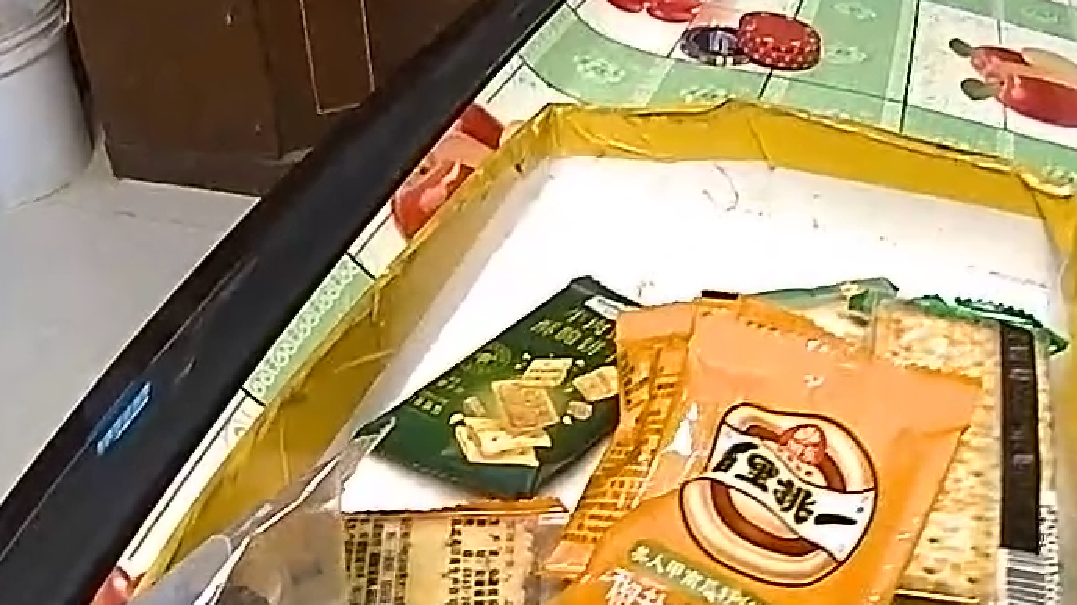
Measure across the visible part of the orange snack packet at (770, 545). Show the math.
True span ≈ 5.3 cm
Endpoints: (643, 494), (891, 595)
Span in the image = sqrt((891 - 643)^2 + (595 - 494)^2) = 268 px
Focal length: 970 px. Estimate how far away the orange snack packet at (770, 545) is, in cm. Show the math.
Distance from the camera = focal length * true span / span in the image = 970 * 5.3 / 268 = 19.2 cm
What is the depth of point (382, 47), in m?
1.509
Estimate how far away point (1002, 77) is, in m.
0.418
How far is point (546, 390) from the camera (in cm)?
24.5
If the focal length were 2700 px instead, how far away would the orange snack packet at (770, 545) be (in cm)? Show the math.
Distance from the camera = focal length * true span / span in the image = 2700 * 5.3 / 268 = 53.4 cm
